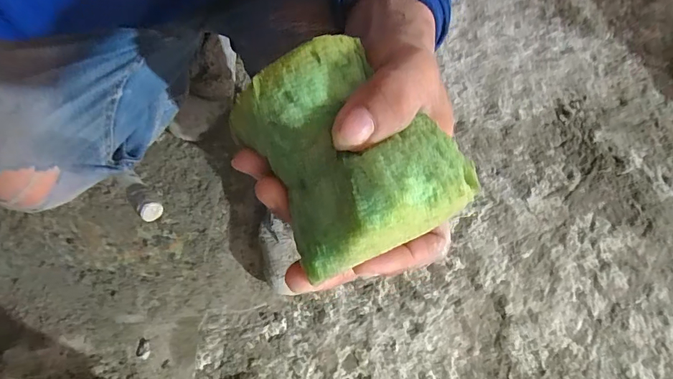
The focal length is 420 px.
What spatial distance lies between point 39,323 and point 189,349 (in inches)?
9.42

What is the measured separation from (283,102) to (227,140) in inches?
22.97

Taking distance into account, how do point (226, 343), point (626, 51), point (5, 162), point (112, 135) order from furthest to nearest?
point (626, 51) > point (226, 343) > point (112, 135) > point (5, 162)

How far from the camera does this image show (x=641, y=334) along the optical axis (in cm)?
70.9

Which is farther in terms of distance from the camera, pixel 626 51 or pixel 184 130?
pixel 626 51

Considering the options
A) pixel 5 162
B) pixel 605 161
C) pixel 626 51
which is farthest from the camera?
pixel 626 51

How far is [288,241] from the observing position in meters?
0.65

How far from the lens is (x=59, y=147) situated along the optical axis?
0.43 m

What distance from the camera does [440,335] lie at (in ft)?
2.28

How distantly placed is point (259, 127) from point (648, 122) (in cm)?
90.9

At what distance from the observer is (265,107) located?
185 mm

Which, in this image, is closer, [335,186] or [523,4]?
[335,186]

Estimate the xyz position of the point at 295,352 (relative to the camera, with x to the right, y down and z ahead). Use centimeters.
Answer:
(-6.6, 25.9, 67.7)

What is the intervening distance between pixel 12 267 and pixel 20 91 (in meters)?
0.41

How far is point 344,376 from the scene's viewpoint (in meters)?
0.67

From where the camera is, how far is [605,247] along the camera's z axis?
0.75 m

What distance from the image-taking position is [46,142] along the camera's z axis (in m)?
0.42

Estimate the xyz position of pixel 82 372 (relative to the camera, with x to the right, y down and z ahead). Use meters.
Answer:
(-0.386, 0.277, 0.644)

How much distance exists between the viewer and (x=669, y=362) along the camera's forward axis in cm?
69.7

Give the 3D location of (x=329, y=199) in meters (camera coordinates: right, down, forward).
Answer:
(-0.003, 0.004, 0.169)

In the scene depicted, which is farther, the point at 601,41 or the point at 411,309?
the point at 601,41

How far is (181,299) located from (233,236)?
0.421 ft

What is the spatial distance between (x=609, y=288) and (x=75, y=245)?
0.90m
